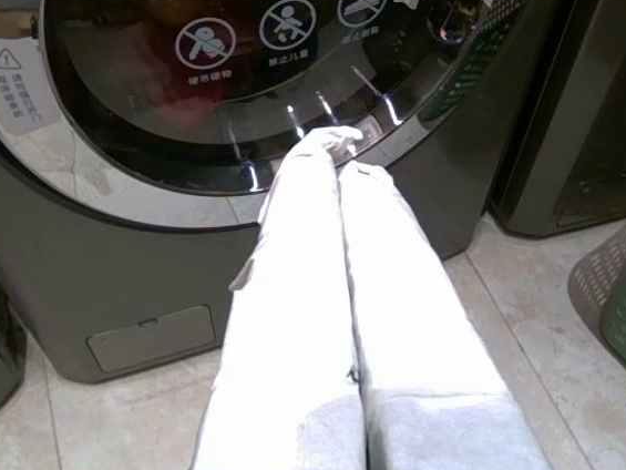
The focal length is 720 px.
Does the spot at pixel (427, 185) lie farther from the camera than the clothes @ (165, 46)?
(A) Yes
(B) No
(A)
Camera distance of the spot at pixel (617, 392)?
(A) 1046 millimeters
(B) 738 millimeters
(A)
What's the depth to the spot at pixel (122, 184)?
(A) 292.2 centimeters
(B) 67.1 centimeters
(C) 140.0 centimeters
(B)
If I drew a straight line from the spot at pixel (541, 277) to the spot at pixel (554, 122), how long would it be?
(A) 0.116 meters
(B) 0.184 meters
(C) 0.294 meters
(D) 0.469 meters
(C)
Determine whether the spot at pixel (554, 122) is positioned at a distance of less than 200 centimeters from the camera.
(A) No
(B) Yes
(B)
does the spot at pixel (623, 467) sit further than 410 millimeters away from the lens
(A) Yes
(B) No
(A)
